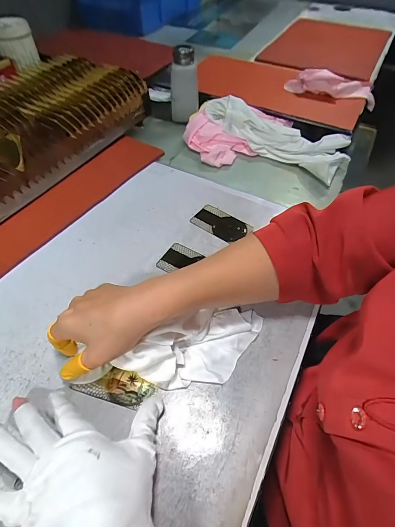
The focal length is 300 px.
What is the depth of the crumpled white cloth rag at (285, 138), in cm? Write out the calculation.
Endpoints: (205, 111), (349, 161)
Real size: about 29.1 cm
Apparent size = sqrt((349 - 205)^2 + (161 - 111)^2) = 152 px
Distance = focal length * real size / apparent size = 300 * 29.1 / 152 = 57.4 cm
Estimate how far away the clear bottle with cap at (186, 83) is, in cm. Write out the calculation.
Endpoints: (183, 44), (185, 123)
Real size: about 15.4 cm
Apparent size = sqrt((185 - 183)^2 + (123 - 44)^2) = 79 px
Distance = focal length * real size / apparent size = 300 * 15.4 / 79 = 58.5 cm
